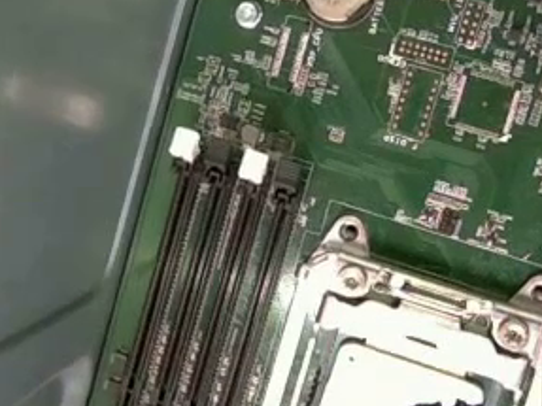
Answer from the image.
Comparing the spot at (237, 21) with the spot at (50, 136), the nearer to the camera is the spot at (50, 136).
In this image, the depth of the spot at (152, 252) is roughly 23.1 centimetres.
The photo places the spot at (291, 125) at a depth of 21.7 centimetres.
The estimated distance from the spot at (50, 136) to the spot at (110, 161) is 3.8 centimetres.
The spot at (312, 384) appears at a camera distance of 22.3 centimetres.
